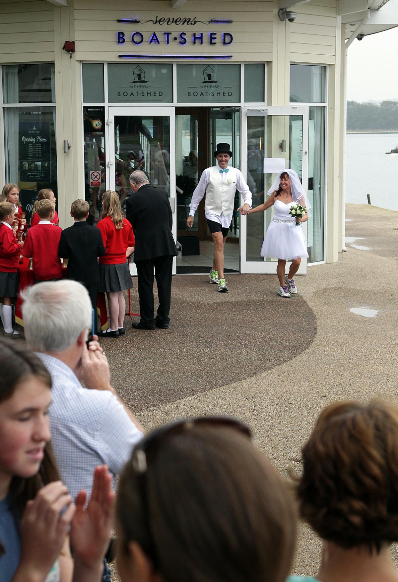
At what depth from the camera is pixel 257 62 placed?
12.2 metres

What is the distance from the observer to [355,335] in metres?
8.49

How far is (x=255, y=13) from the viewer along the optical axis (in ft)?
39.4

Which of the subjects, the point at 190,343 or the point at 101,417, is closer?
the point at 101,417

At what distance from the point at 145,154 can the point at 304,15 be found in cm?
369

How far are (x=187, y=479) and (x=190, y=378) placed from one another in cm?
577

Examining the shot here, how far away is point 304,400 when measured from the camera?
20.3ft

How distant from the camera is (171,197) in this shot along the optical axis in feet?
40.2

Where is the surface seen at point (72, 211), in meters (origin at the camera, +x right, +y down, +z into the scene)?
(-1.39, -0.87, 7.82)

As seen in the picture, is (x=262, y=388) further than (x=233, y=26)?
No

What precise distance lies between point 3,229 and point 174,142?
503 centimetres

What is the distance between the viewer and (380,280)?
12.2 meters

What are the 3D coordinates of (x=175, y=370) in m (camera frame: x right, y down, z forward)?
(-0.24, 0.80, 7.15)

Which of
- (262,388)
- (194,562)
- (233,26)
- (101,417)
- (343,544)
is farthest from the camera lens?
(233,26)

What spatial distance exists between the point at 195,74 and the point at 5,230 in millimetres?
5460

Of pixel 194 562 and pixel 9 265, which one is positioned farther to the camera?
pixel 9 265

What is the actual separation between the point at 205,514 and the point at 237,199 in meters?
12.6

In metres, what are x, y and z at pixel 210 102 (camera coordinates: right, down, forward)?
(0.20, -3.24, 12.23)

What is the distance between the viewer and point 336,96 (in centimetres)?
1320

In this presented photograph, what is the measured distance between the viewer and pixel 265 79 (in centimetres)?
1232

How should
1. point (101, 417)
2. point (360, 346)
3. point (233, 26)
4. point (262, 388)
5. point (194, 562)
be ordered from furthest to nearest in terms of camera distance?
point (233, 26), point (360, 346), point (262, 388), point (101, 417), point (194, 562)

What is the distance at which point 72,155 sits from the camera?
12086mm

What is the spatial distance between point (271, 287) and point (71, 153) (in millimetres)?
4087
